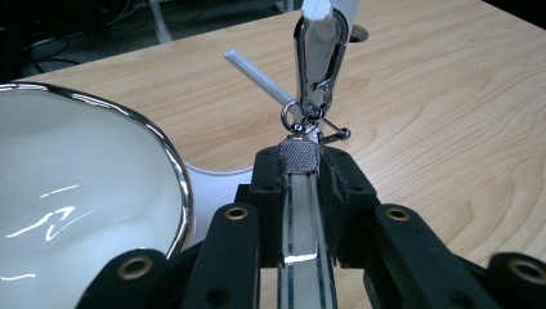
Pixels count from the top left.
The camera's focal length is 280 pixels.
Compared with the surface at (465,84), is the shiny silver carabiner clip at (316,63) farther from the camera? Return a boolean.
False

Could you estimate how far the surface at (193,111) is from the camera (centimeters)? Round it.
27 cm

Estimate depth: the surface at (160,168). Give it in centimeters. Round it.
16 cm

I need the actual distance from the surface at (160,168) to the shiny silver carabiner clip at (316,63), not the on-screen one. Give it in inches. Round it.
4 in

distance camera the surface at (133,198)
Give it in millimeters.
181 mm

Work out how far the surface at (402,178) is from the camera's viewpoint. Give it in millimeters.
233 mm

